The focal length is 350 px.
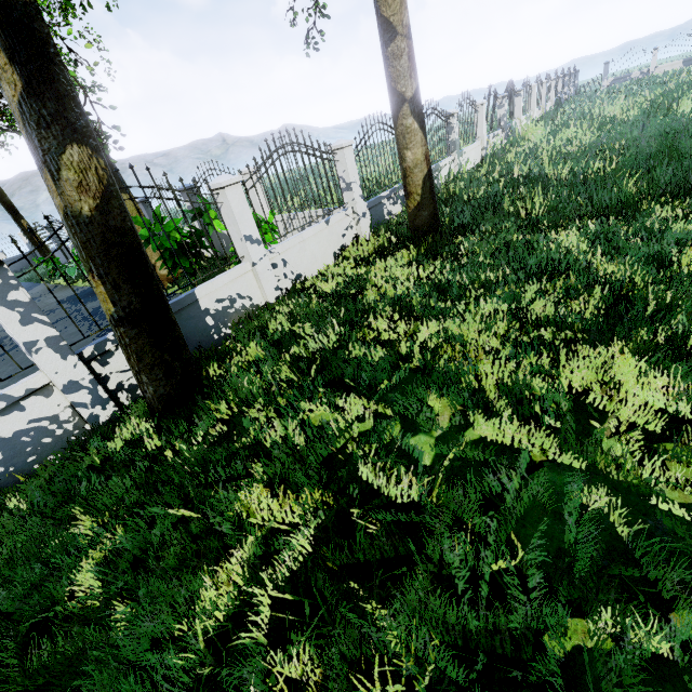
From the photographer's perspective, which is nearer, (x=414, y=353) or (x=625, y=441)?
(x=625, y=441)

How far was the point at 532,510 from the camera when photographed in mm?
2564

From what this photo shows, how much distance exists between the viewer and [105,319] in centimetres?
979

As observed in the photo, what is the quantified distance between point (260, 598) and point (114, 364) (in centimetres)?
385

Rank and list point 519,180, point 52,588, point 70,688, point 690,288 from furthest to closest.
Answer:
1. point 519,180
2. point 690,288
3. point 52,588
4. point 70,688

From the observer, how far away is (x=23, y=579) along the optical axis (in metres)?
2.67

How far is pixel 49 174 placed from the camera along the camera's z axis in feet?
9.92

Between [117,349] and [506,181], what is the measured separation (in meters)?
10.0

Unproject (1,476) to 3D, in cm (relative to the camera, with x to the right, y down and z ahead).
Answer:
(-388, 147, 390)

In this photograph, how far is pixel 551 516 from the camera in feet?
8.17

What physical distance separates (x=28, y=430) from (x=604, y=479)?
582 cm

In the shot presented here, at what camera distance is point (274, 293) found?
654 centimetres

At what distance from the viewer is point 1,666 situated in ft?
8.34

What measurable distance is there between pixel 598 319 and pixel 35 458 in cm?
642

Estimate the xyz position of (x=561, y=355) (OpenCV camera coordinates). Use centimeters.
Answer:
(212, 9, 340)

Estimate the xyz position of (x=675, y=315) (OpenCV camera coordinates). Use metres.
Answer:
(3.19, -0.30, 3.36)

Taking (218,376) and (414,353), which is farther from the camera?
(218,376)

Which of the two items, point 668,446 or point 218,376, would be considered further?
point 218,376

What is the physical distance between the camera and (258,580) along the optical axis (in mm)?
2312

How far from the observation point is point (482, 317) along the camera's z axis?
14.1 ft

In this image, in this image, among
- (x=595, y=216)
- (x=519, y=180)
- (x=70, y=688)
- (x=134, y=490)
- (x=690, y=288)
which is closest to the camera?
(x=70, y=688)

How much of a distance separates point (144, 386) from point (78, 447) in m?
1.19

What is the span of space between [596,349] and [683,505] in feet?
4.50
